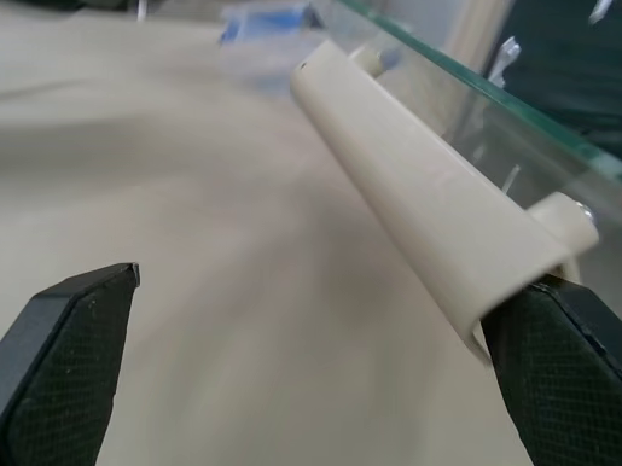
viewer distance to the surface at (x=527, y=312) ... 8 cm
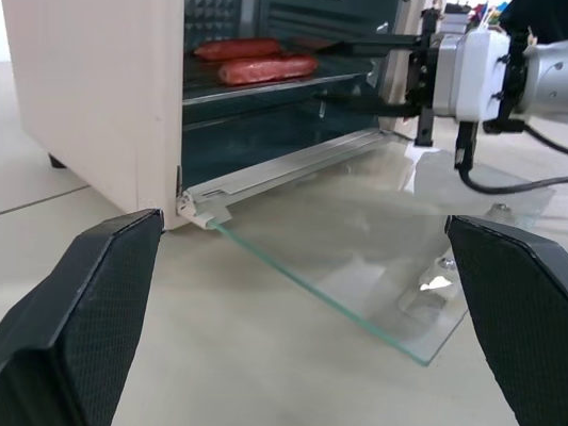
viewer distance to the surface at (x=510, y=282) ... 8 cm
